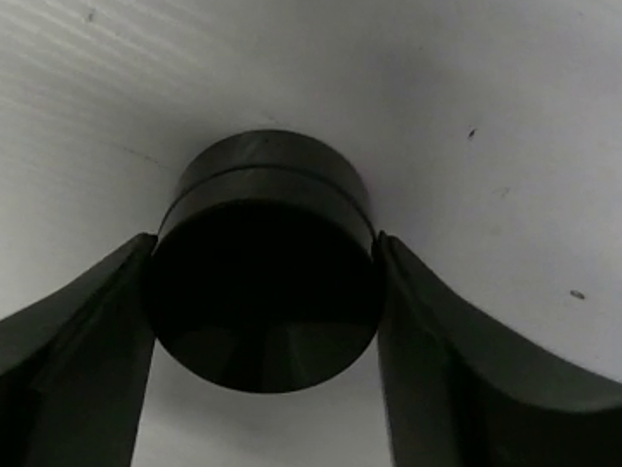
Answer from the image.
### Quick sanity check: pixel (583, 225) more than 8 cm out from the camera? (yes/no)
Yes.

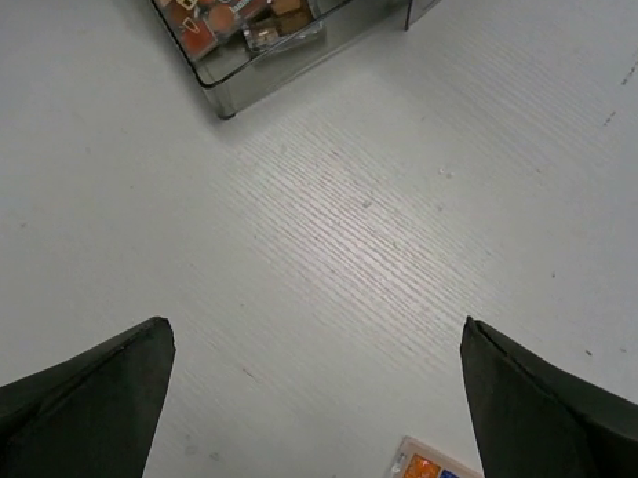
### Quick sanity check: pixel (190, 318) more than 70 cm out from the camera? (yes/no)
No.

